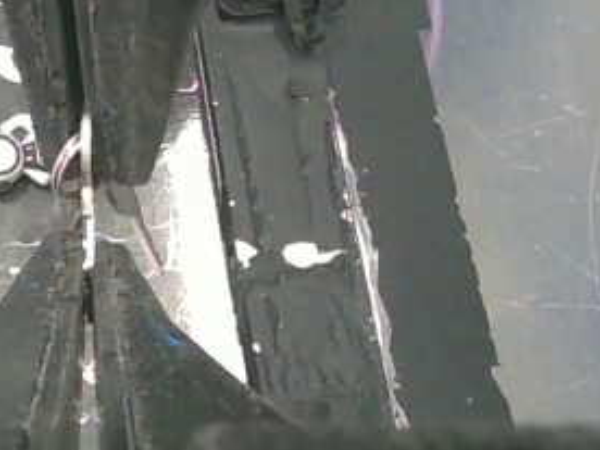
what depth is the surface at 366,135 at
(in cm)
50 cm
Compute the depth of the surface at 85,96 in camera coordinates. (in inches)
5 in
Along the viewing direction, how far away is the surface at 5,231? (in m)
0.44 m
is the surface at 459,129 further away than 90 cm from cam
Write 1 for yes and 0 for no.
0
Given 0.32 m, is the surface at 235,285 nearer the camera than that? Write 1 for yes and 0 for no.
0
